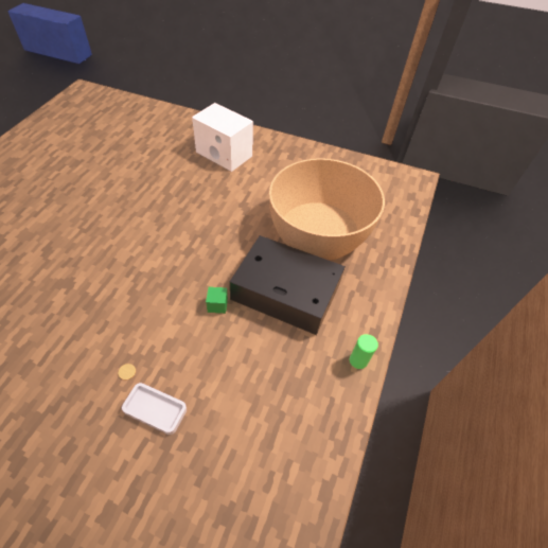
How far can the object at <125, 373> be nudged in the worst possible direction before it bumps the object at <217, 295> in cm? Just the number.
14
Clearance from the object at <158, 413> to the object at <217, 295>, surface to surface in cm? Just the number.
15
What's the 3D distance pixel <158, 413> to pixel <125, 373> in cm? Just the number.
8
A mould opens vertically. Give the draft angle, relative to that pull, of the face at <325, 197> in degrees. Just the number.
27
